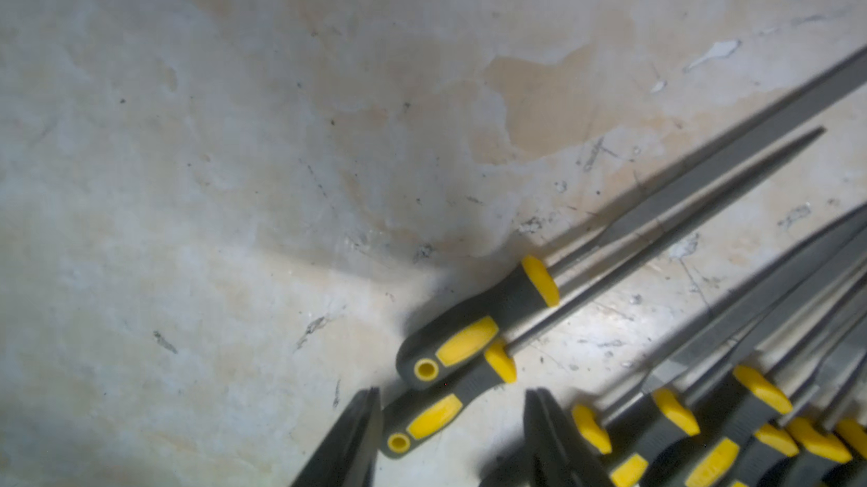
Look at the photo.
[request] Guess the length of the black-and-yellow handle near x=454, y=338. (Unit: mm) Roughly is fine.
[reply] 61 millimetres, roughly.
